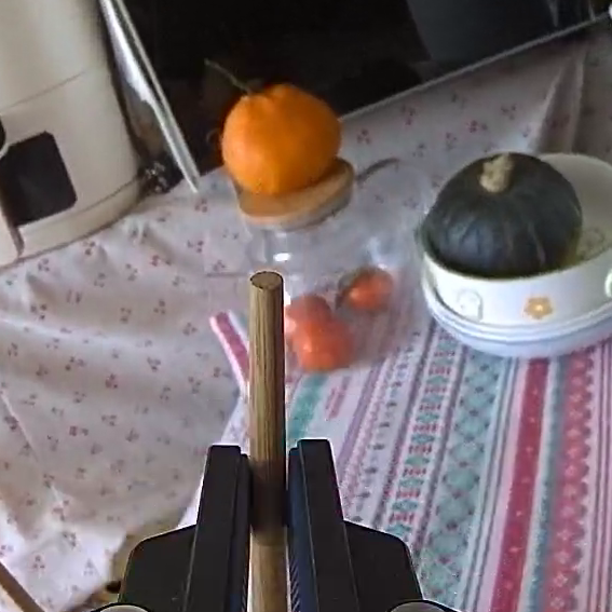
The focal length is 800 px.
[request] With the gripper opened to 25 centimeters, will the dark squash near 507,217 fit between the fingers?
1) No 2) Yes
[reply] 2
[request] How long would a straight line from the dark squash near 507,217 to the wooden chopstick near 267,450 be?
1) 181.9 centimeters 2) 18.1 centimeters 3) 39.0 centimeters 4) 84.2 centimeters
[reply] 3
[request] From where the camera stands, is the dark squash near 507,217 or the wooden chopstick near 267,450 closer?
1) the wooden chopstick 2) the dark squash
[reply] 1
